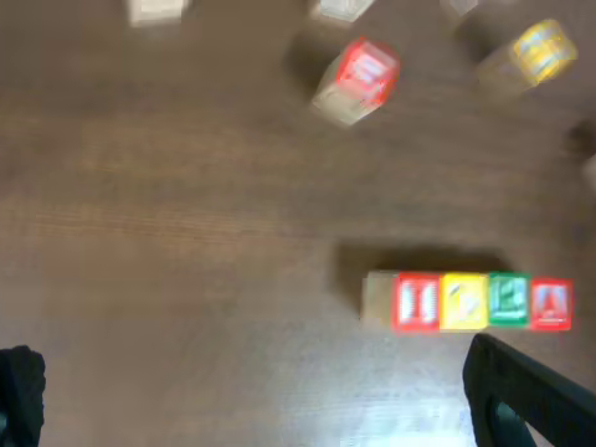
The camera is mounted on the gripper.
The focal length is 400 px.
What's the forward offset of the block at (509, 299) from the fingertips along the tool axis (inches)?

I'd say 4.7 inches.

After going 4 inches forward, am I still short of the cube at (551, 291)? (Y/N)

Y

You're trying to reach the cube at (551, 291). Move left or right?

Pretty sure it's right.

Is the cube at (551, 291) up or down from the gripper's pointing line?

For pointing at the cube at (551, 291), the required vertical shift in the gripper frame is down.

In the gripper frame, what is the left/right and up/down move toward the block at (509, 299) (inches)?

It's 6.1 inches to the right and 2.7 inches down in the gripper's frame.

